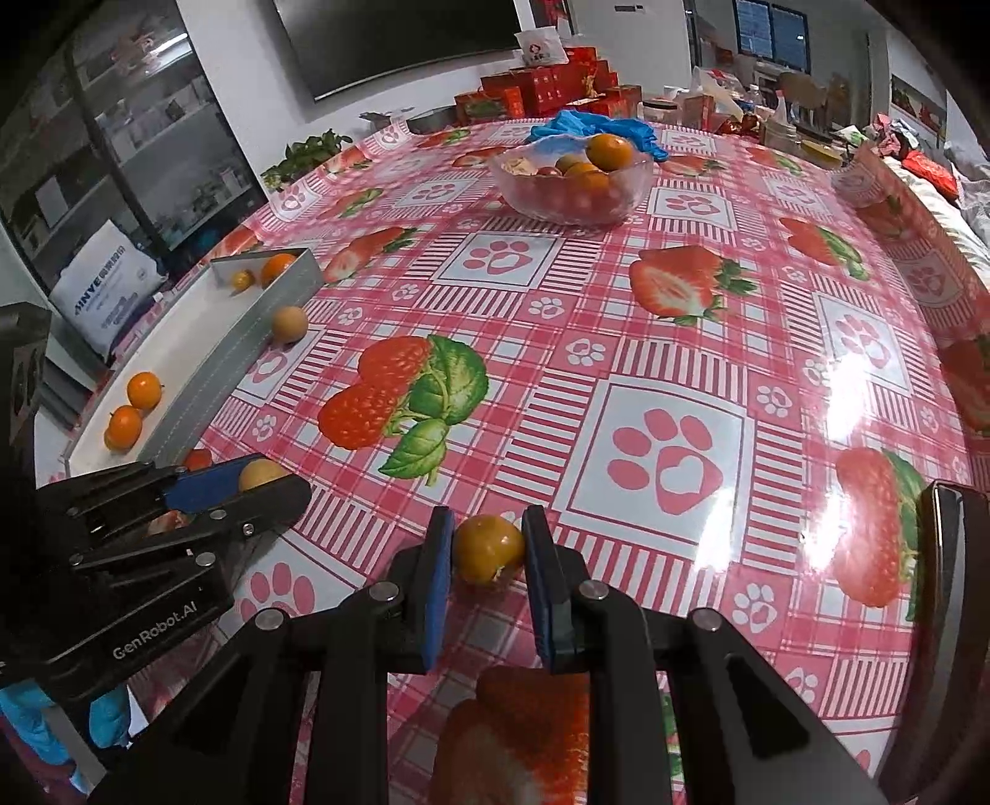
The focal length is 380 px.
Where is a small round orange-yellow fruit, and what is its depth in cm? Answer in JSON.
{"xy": [489, 546], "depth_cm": 10.6}
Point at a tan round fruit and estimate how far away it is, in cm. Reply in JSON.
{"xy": [263, 470], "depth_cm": 14.8}
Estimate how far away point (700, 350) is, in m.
0.164
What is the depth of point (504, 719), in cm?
9.8
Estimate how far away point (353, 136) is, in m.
1.494
